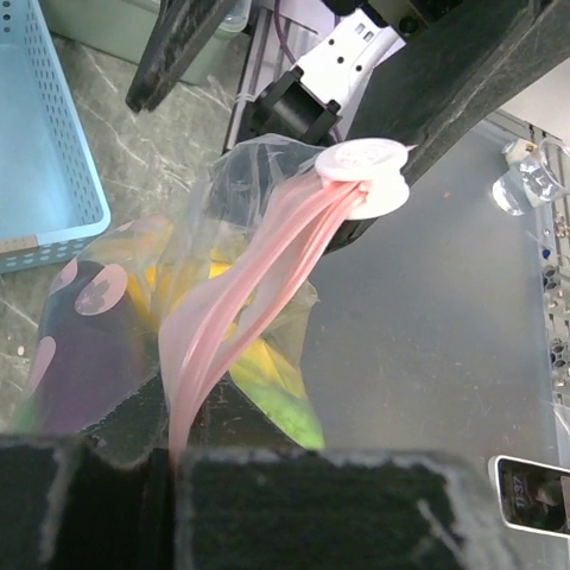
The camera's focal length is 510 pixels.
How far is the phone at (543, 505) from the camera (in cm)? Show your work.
Actual size ≈ 8.0 cm
Endpoints: (538, 532), (551, 465)
Apparent size = √((551 − 538)² + (532 − 465)²) = 68 px
Depth = focal length × actual size ÷ apparent size = 510 × 8.0 ÷ 68 = 60.0 cm
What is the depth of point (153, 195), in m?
0.562
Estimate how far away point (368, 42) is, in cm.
45.1
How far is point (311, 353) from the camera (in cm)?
55.6
